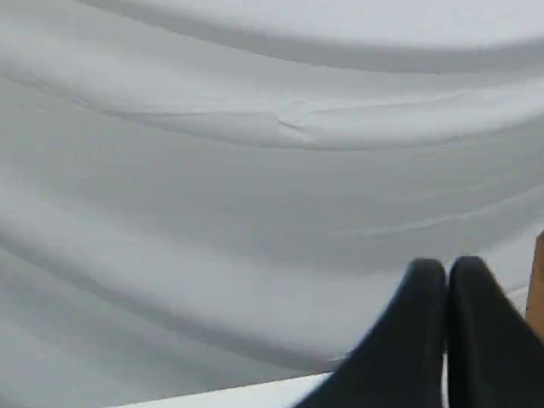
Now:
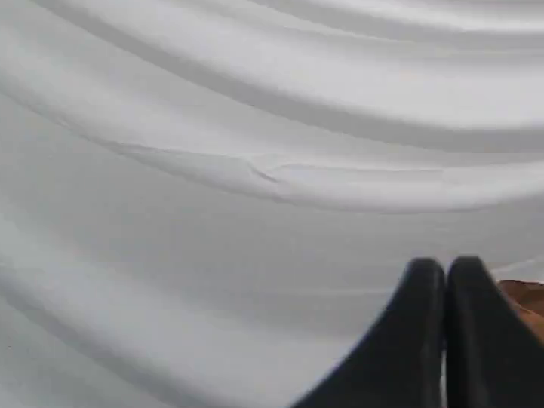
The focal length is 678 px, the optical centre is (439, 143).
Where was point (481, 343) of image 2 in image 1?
on the gripper
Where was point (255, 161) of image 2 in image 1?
[278, 113]
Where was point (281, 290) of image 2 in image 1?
[327, 236]
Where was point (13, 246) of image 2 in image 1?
[55, 230]
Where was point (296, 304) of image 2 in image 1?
[344, 246]
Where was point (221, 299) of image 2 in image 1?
[269, 252]
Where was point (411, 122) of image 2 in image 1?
[432, 48]
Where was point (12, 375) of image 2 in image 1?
[82, 352]
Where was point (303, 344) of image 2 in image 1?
[358, 283]
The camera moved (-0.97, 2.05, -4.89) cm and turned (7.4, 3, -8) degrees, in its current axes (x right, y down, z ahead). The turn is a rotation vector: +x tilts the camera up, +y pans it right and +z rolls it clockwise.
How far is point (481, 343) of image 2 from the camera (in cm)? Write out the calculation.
Match in image 1: it moves with the camera, so can't triangulate
Depth by eye ≈ 8.6 cm
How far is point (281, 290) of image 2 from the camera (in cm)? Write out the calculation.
Match in image 1: (327, 236)
Lens distortion: small
Corrected for the turn = (327, 236) rotated by (-7.4, -3, 8) degrees = (268, 309)
Disparity in y = 309 − 290 = 19 px
Pixels from centre = 309 − 143 = 166 px
Depth = (focal length × move down − pixels from centre × move ahead) / disparity = (678 × 2.05 − 166 × (-4.89)) / 19 = (1389.9 − (-811.74)) / 19 = 2201.64 / 19 = 115.9 cm
